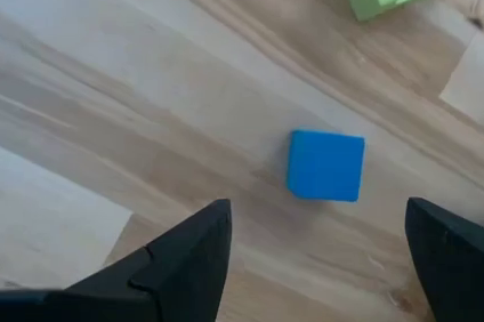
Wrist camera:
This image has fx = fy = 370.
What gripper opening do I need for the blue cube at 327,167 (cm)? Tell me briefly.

I'd say 3.5 centimetres.

